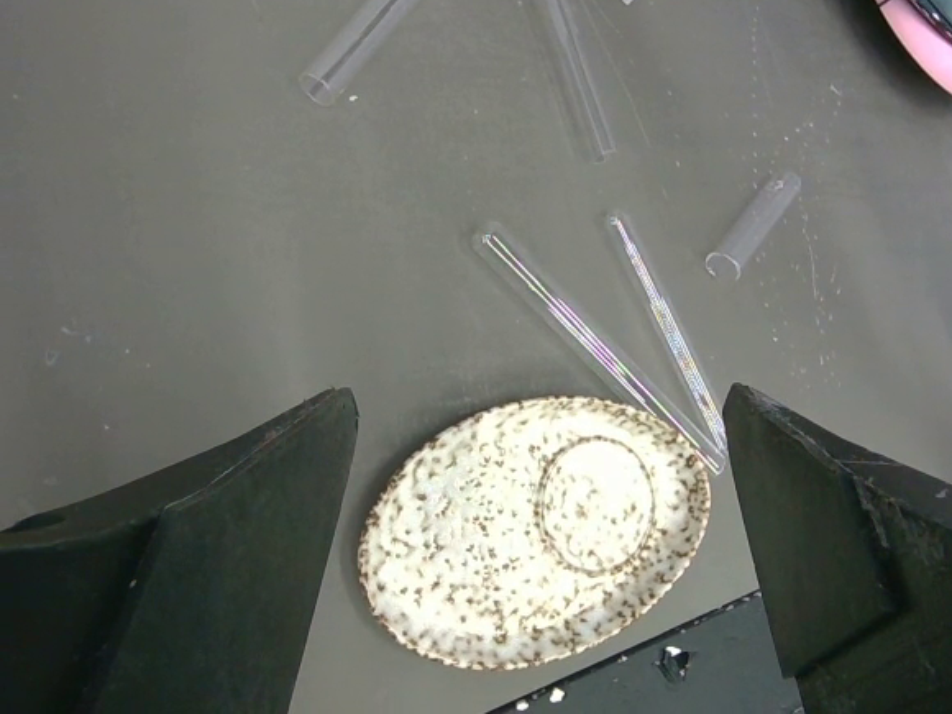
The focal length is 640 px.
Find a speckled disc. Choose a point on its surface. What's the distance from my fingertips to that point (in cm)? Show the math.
Where the fingertips would meet: at (537, 403), depth ≈ 14.9 cm
Speckled disc: at (534, 526), depth ≈ 29.6 cm
Forward = object depth − fingertip depth = 29.6 − 14.9 = 14.7 cm
Right of the fingertips ≈ -0.1 cm
Down from the fingertips ≈ 7.5 cm
Straight-line distance = √(forward² + right² + down²) = √(14.7² + (-0.1)² + 7.5²) = 16.5 cm
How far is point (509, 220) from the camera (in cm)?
33.0
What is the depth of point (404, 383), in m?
0.287
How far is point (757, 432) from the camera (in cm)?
12.6
